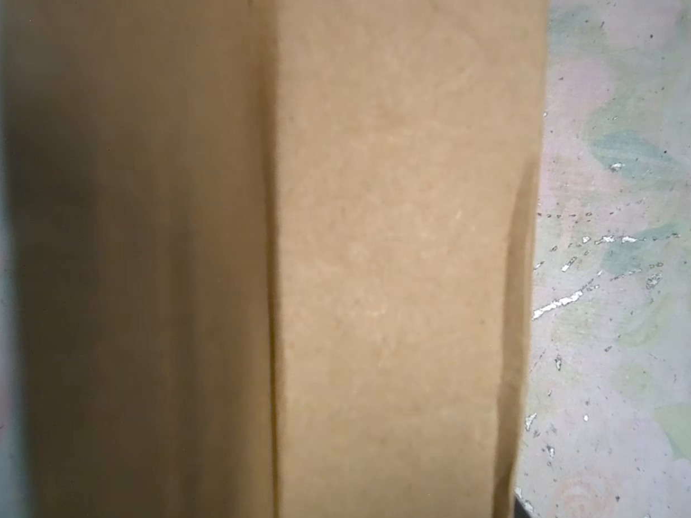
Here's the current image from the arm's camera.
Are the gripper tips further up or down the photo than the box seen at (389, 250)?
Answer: down
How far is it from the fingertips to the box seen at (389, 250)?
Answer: roughly 6.3cm
